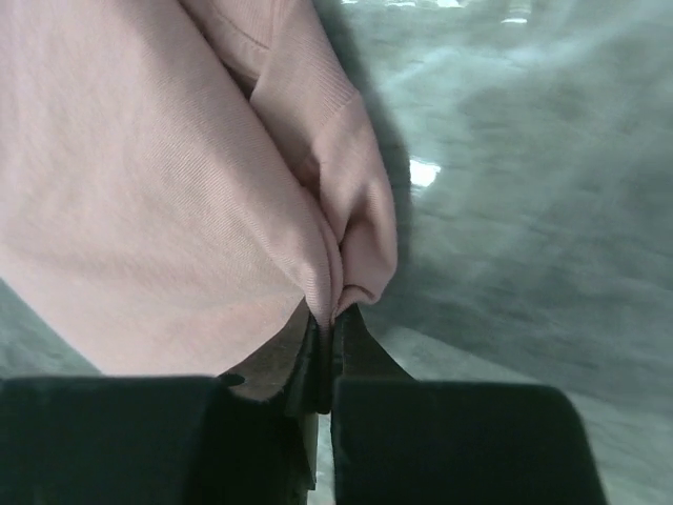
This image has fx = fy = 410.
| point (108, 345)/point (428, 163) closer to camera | Point (428, 163) |
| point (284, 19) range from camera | 108 millimetres |
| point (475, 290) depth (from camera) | 124 millimetres |
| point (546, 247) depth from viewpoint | 108 millimetres |
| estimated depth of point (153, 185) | 150 millimetres |
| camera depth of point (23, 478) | 30 millimetres |
